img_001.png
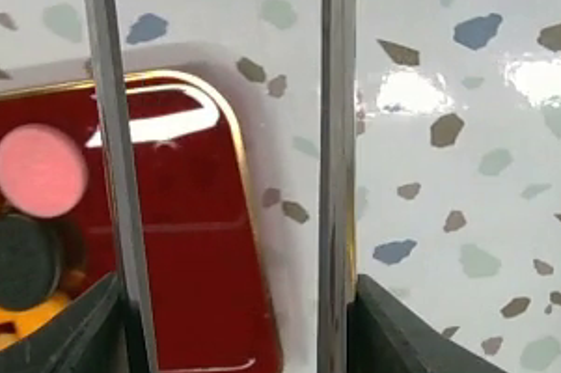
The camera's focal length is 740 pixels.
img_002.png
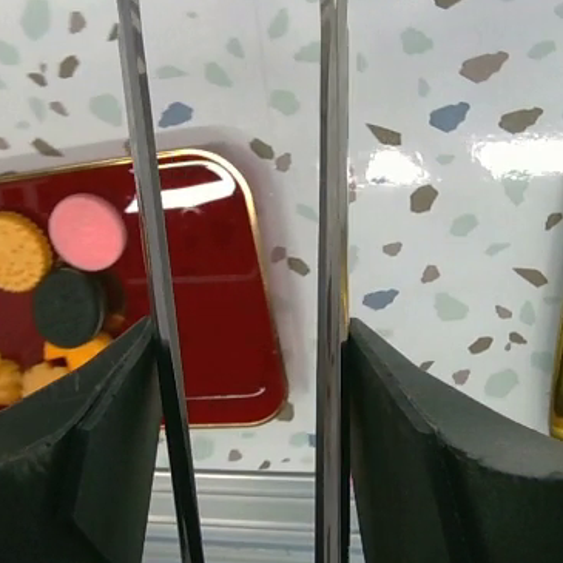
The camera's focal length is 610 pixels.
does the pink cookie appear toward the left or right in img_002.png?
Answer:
Left
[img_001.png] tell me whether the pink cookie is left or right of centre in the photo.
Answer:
Left
